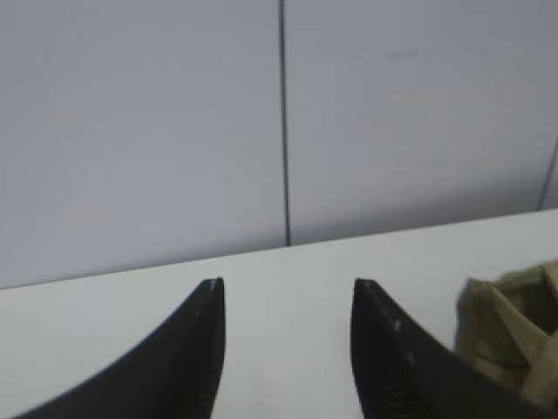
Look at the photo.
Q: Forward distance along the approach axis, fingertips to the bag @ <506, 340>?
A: ~56mm
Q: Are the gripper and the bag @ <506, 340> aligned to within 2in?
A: No
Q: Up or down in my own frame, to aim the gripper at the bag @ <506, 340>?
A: Down
